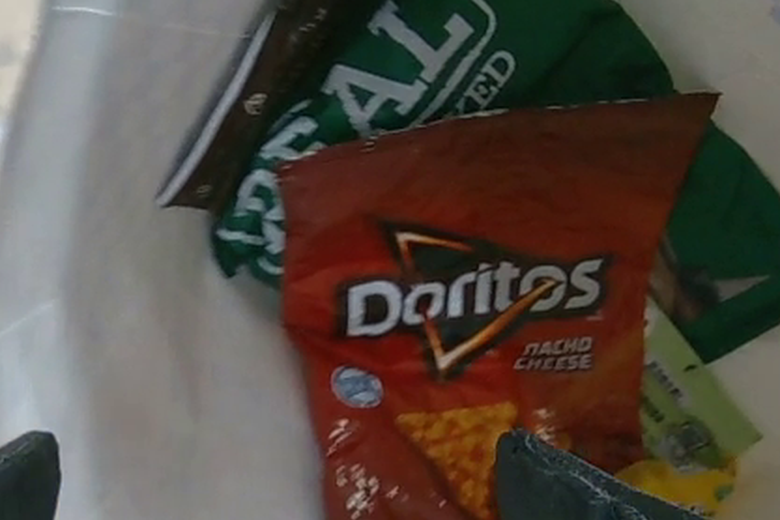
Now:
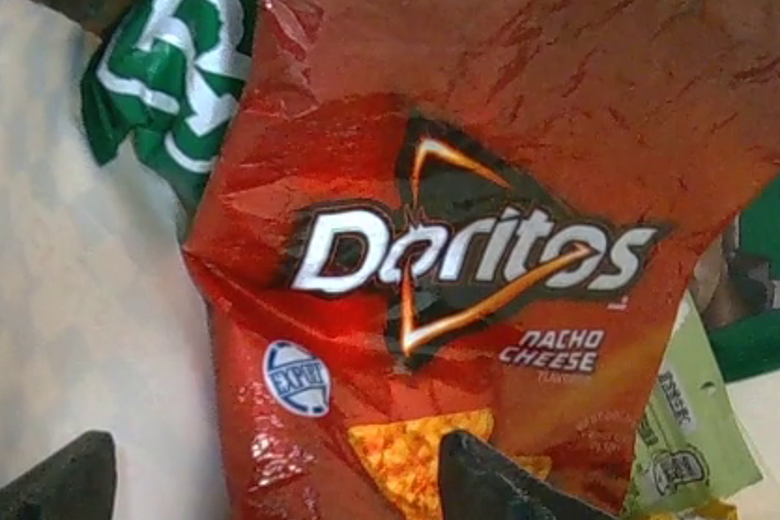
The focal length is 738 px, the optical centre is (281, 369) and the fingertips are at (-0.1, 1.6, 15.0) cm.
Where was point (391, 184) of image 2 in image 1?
[390, 262]
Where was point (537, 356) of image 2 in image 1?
[543, 362]
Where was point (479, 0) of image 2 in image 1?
[395, 160]
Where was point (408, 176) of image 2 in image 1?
[400, 256]
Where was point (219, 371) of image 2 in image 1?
[309, 387]
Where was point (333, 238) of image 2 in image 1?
[364, 300]
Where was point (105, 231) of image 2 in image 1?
[237, 313]
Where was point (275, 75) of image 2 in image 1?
[297, 218]
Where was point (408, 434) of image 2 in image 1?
[444, 420]
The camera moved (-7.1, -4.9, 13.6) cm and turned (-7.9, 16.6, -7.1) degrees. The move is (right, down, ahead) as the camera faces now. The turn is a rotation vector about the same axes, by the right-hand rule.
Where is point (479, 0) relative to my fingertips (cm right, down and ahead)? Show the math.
Same point in image 1: (395, 160)
Lens distortion: small
Without the rotation = (395, 160) rotated by (7.9, -16.6, 7.1) degrees = (213, 50)
Disparity in x = 213 − 479 = -266 px
Pixels from centre = 213 − 281 = -68 px
Depth = (focal length × move right − pixels from centre × move ahead) / disparity = (738 × (-7.1) − (-68) × 13.6) / (-266) = (-5239.8 − (-924.8)) / (-266) = -4315 / (-266) = 16.2 cm
Right of the camera = (x − centre x) × depth / focal length = (479 − 281) × 16.2 / 738 = 4.3 cm
Down from the camera = (y − centre y) × depth / focal length = (0 − 369) × 16.2 / 738 = -8.1 cm
From the fingertips = (right, down, depth) − fingertips = (4.3, -8.1, 16.2) − (-0.1, 1.6, 15.0) = (4.4, -9.7, 1.2) cm
Between the fingers? no
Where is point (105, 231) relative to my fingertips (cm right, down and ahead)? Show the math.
Same point in image 1: (237, 313)
Lens distortion: small
Without the rotation = (237, 313) rotated by (7.9, -16.6, 7.1) degrees = (24, 182)
Disparity in x = 24 − 105 = -81 px
Pixels from centre = 24 − 281 = -257 px
Depth = (focal length × move right − pixels from centre × move ahead) / disparity = (738 × (-7.1) − (-257) × 13.6) / (-81) = (-5239.8 − (-3495.2)) / (-81) = -1744.6 / (-81) = 21.5 cm
Right of the camera = (x − centre x) × depth / focal length = (105 − 281) × 21.5 / 738 = -5.1 cm
Down from the camera = (y − centre y) × depth / focal length = (231 − 369) × 21.5 / 738 = -4.0 cm
From the fingertips = (right, down, depth) − fingertips = (-5.1, -4.0, 21.5) − (-0.1, 1.6, 15.0) = (-5.0, -5.6, 6.5) cm
Between the fingers? no
